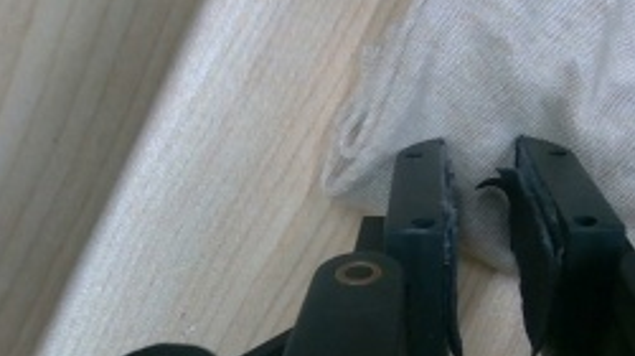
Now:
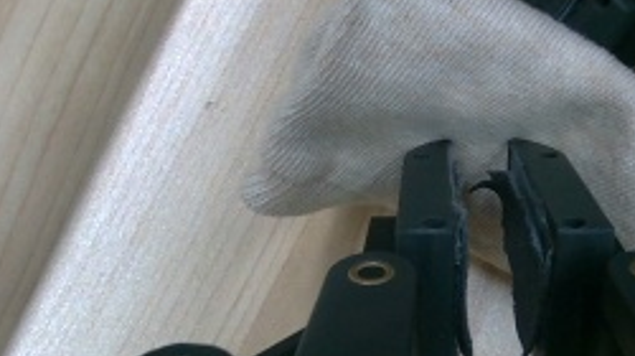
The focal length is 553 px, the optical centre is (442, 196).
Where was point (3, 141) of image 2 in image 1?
out of view
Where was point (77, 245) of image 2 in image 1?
[186, 85]
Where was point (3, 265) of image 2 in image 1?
[107, 100]
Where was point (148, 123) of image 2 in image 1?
out of view
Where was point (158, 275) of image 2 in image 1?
[274, 127]
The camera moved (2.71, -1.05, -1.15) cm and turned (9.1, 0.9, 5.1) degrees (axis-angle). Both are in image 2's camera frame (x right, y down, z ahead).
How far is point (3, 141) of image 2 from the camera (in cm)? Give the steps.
Match in image 1: out of view, so can't triangulate
Estimated depth ≈ 12.0 cm
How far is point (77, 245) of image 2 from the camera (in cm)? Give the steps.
Match in image 1: (186, 85)
Lens distortion: small
With the camera's turn undone = (186, 85) rotated by (-9.1, -0.9, -5.1) degrees = (175, 197)
Shift in x = 175 − 77 = 98 px
Pixels from centre = 175 − 442 = -267 px
Depth = (focal length × move right − pixels from centre × move ahead) ÷ shift = (553 × 2.71 − (-267) × (-1.15)) ÷ 98 = (1498.63 − 307.05) ÷ 98 = 1191.58 ÷ 98 = 12.2 cm
